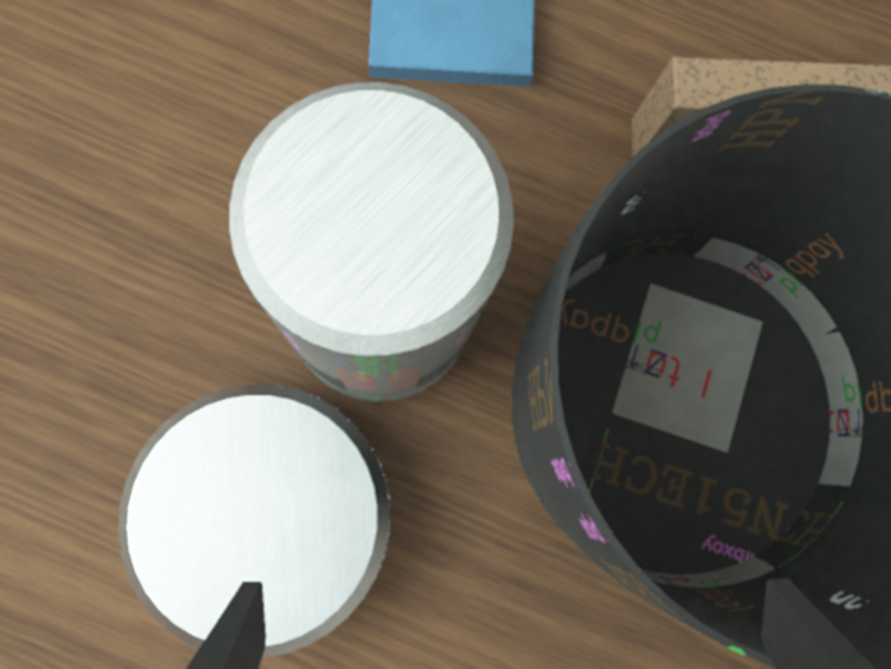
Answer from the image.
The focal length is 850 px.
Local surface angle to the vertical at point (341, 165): 90°
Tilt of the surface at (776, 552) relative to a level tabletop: 82°
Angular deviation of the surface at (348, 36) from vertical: 90°
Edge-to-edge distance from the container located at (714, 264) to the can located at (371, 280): 1.2 cm
